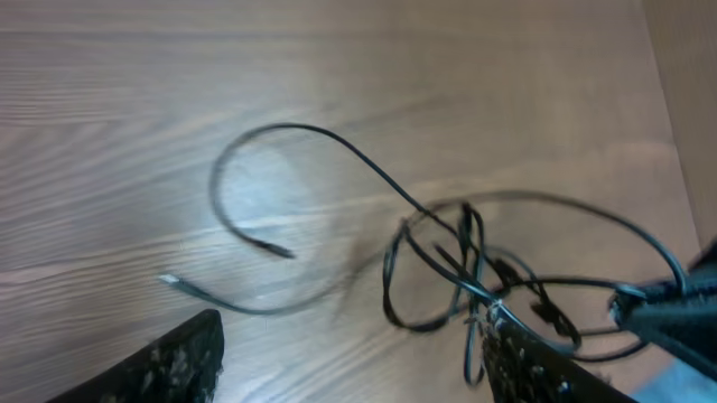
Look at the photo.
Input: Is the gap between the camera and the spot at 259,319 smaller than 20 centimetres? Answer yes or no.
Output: No
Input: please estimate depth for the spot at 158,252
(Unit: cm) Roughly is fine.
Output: 35 centimetres
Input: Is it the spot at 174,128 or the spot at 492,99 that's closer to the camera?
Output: The spot at 174,128
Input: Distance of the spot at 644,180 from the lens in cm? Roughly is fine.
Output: 72 centimetres
